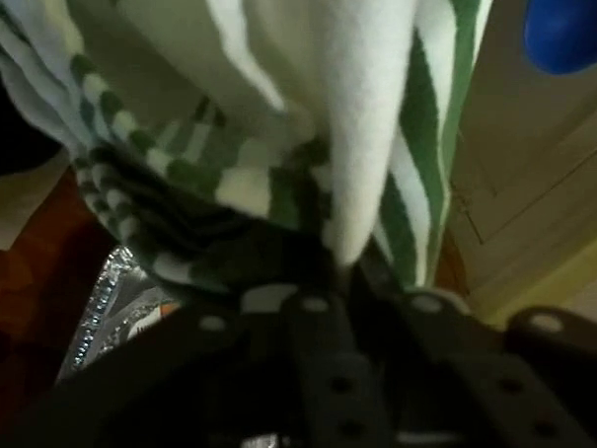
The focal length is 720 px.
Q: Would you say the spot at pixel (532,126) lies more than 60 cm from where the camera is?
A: yes
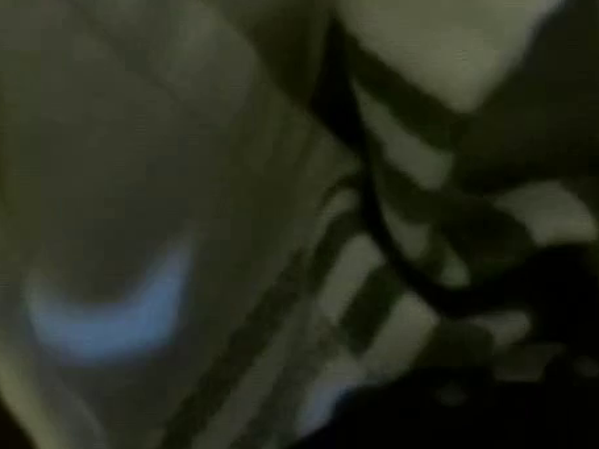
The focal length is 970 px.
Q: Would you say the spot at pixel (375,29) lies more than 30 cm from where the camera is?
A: no
